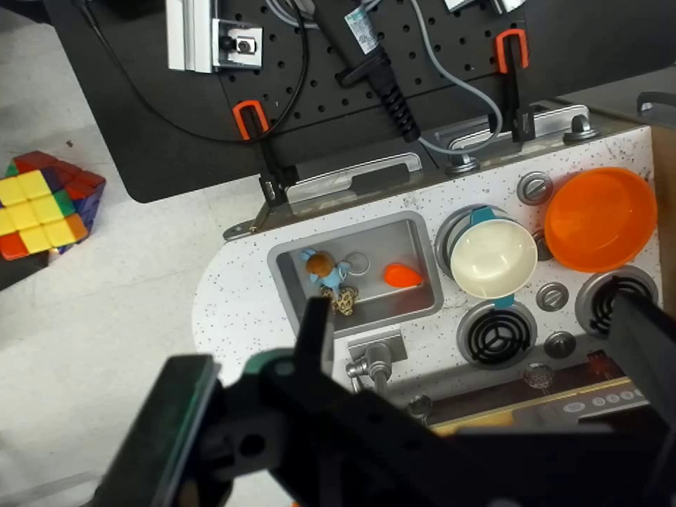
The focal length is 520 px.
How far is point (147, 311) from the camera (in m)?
1.546
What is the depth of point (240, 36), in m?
0.501
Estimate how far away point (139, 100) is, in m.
0.539
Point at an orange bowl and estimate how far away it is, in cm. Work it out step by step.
Pixel: (602, 212)
Edge pixels: (545, 220), (656, 220)
Apparent size = 656 - 545 = 111 px
True size ≈ 15.8 cm
Distance = focal length · true size / apparent size = 520 · 15.8 / 111 = 74.0 cm
